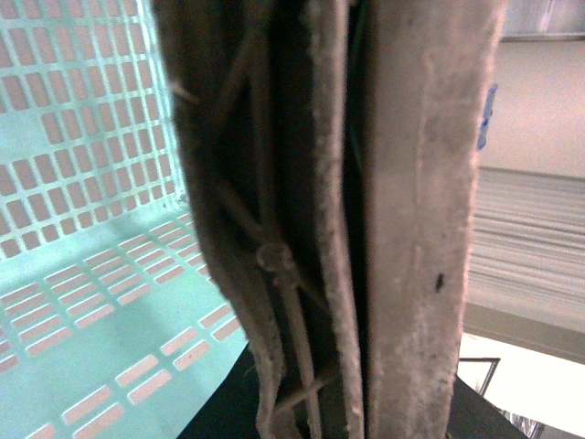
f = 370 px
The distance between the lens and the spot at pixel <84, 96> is 11 inches.
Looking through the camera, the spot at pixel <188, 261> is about 12 inches away.
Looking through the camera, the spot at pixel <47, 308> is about 10 inches away.
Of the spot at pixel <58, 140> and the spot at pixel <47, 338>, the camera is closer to the spot at pixel <47, 338>.
